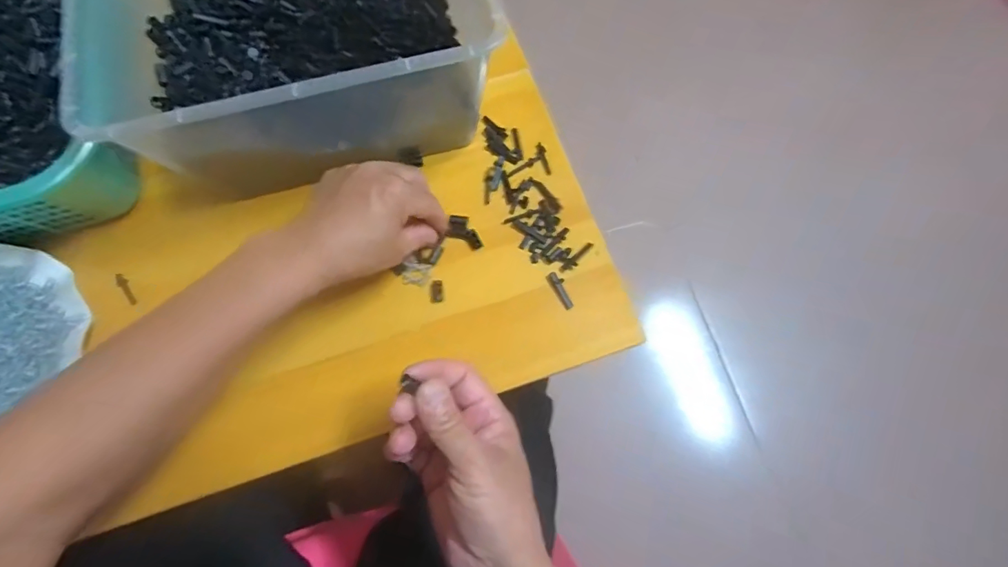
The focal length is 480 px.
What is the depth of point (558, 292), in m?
0.422
